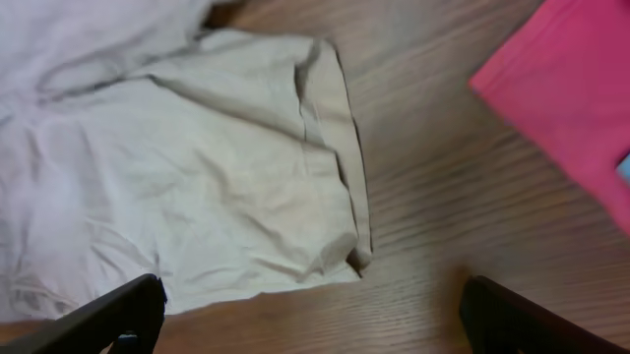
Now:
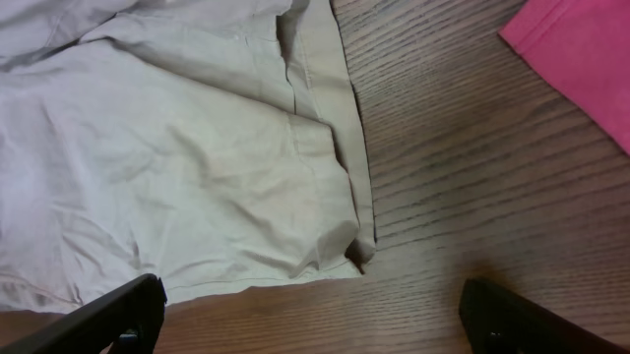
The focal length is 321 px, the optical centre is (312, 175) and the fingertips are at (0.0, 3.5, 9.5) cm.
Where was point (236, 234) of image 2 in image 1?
[249, 244]
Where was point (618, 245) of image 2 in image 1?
[572, 251]
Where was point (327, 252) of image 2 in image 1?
[330, 259]
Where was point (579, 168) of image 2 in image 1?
[535, 188]
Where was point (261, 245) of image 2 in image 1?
[271, 253]
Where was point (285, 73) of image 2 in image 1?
[299, 108]
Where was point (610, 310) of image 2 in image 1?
[568, 307]
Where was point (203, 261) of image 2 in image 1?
[218, 269]
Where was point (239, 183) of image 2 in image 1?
[255, 199]
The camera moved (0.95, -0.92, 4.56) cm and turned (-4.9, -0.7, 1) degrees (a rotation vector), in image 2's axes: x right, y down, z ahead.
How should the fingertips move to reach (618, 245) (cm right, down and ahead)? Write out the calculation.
In image 1: (572, 251)
Lens distortion: small
Corrected for the turn = (572, 251) rotated by (4.9, 0.7, -1) degrees = (575, 219)
Shift in x = 575 - 618 = -43 px
Pixels from centre = 575 - 312 = 263 px
Depth = (focal length * move right - pixels from centre * move ahead) / shift = (321 * 0.95 - 263 * 4.56) / (-43) = (304.95 - 1199.28) / (-43) = -894.33 / (-43) = 20.8 cm
Right of the camera: about 20.1 cm
Down from the camera: about 4.6 cm
Offset = (right, down, depth) - fingertips = (20.1, 4.6, 20.8) - (0.0, 3.5, 9.5) = (20.1, 1.1, 11.3) cm
Between the fingers? no
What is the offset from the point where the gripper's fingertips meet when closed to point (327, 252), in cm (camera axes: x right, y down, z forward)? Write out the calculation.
In image 1: (330, 259)
Lens distortion: small
Corrected for the turn = (330, 259) rotated by (4.9, 0.7, -1) degrees = (335, 230)
Shift in y = 230 - 252 = -22 px
Pixels from centre = 230 - 175 = 55 px
Depth = (focal length * move down - pixels from centre * move ahead) / shift = (321 * (-0.92) - 55 * 4.56) / (-22) = (-295.32 - 250.8) / (-22) = -546.12 / (-22) = 24.8 cm
Right of the camera = (x - centre x) * depth / focal length = (327 - 312) * 24.8 / 321 = 1.2 cm
Down from the camera = (y - centre y) * depth / focal length = (252 - 175) * 24.8 / 321 = 5.9 cm
Offset = (right, down, depth) - fingertips = (1.2, 5.9, 24.8) - (0.0, 3.5, 9.5) = (1.2, 2.4, 15.3) cm
Between the fingers? no
